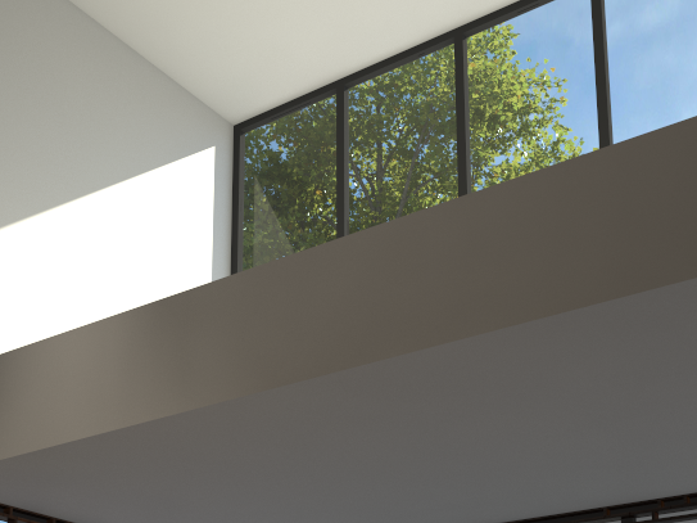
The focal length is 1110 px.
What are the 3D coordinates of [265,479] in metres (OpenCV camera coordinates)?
(-0.38, 0.98, 5.01)

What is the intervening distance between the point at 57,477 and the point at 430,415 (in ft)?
6.01

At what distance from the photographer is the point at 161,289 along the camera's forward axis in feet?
23.1

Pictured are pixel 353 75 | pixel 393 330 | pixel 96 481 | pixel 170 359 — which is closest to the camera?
pixel 393 330

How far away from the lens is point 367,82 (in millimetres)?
7632

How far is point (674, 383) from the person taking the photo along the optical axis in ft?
13.0

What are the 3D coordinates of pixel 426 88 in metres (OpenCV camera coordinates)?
(0.48, -1.02, 7.32)

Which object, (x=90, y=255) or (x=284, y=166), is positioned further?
(x=284, y=166)

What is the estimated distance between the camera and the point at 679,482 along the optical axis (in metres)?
5.07

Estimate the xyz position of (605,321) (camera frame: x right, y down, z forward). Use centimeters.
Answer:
(79, 19, 349)

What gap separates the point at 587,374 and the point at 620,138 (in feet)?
9.08

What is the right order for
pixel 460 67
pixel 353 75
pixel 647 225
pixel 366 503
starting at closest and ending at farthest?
pixel 647 225 < pixel 366 503 < pixel 460 67 < pixel 353 75

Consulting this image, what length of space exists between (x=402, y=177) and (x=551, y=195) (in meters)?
3.56

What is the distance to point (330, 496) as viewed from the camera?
5266mm

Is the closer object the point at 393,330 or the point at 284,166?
the point at 393,330

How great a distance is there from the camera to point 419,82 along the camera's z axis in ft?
24.2

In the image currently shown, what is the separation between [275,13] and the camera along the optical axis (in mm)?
7208

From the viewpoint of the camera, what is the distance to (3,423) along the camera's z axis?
189 inches

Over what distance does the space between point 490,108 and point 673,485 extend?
8.95 feet

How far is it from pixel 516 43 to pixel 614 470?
303cm

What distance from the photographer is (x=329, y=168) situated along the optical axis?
7548 millimetres

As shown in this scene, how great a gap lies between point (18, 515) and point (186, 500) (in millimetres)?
904

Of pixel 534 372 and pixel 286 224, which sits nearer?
pixel 534 372
